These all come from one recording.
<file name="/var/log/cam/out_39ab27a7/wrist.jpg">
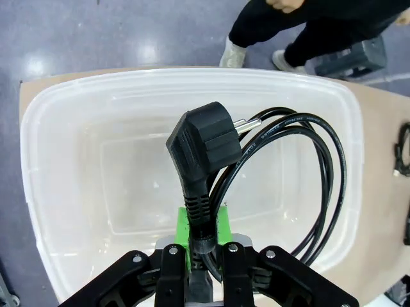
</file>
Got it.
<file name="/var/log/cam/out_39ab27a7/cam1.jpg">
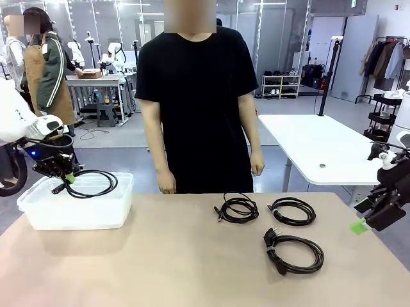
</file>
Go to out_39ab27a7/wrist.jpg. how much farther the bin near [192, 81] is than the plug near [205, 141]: 2.8 in
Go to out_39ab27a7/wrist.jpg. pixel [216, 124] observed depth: 4.4 in
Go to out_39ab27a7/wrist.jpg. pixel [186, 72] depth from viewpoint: 6.7 in
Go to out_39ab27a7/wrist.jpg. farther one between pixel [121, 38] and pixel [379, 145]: pixel [121, 38]
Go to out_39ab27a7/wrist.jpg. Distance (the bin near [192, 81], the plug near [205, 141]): 3.5 in
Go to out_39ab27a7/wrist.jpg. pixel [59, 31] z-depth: 37.6 in
